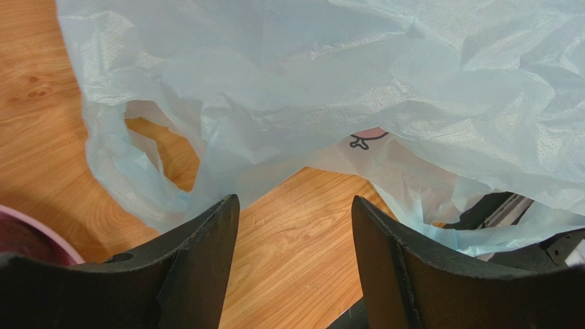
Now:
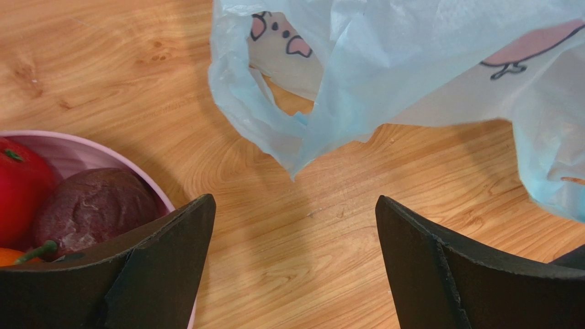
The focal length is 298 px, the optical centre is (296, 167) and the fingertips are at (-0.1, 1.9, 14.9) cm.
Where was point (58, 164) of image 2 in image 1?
out of view
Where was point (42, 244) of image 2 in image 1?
out of view
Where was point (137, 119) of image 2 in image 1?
[18, 161]
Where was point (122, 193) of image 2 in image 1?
[3, 247]
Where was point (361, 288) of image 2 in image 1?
[282, 288]
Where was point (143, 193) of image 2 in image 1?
[33, 242]
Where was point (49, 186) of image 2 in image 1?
out of view
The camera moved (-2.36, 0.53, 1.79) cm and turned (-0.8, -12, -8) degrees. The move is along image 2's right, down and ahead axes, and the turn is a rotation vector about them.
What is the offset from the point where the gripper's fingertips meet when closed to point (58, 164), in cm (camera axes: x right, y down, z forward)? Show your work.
Same point in image 1: out of view, so can't triangulate
Estimated depth ≈ 19.8 cm
Right of the camera ≈ -16.1 cm
Down from the camera ≈ -0.2 cm
From the fingertips = (right, down, depth) − fingertips = (-16.1, -0.2, 19.8) − (-0.1, 1.9, 14.9) = (-16.0, -2.1, 4.9) cm
Between the fingers? no
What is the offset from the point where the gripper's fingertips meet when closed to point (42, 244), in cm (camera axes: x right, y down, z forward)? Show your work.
Same point in image 1: out of view, so can't triangulate
Estimated depth ≈ 13.8 cm
Right of the camera ≈ -12.0 cm
Down from the camera ≈ 3.6 cm
From the fingertips = (right, down, depth) − fingertips = (-12.0, 3.6, 13.8) − (-0.1, 1.9, 14.9) = (-11.9, 1.7, -1.1) cm
Between the fingers? no
